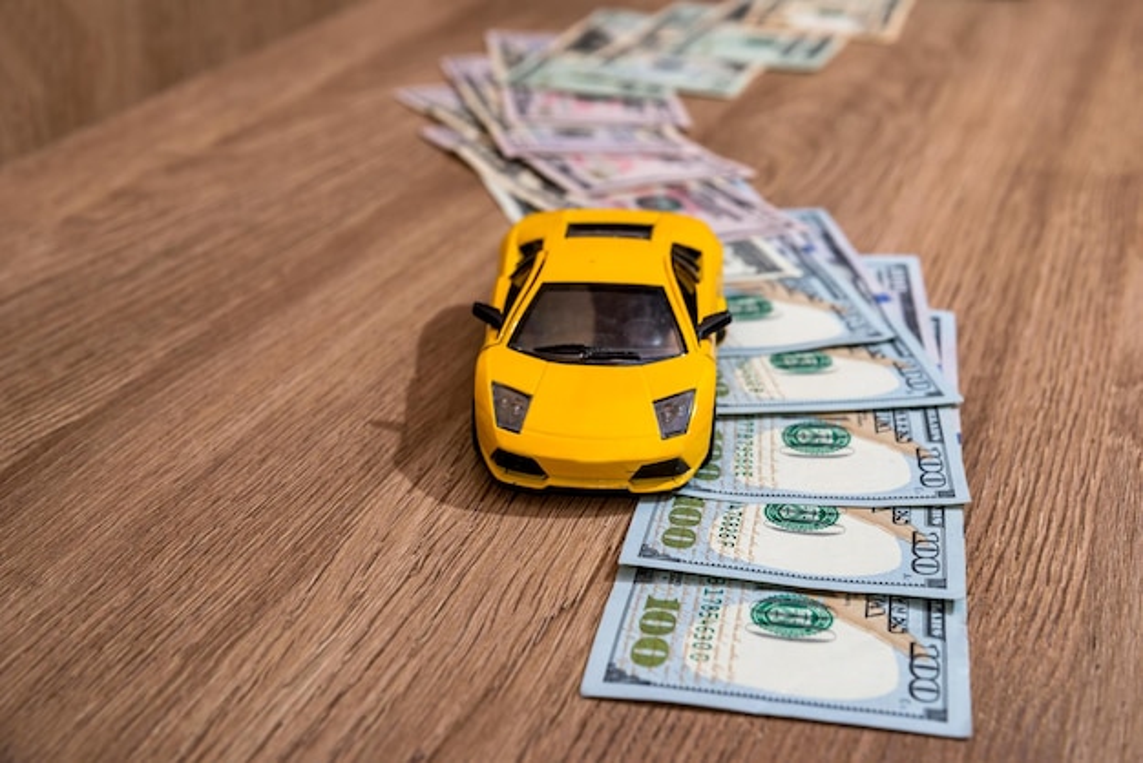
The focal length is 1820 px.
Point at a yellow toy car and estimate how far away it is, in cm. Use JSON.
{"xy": [601, 353], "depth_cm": 37.8}
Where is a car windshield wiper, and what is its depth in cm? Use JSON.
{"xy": [588, 351], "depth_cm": 37.9}
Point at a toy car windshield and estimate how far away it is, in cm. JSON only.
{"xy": [599, 325], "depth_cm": 38.5}
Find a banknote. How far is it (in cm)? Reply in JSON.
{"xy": [784, 652], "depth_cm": 34.1}
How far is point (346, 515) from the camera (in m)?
0.38
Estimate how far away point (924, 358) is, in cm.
41.7
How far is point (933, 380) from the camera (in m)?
0.41
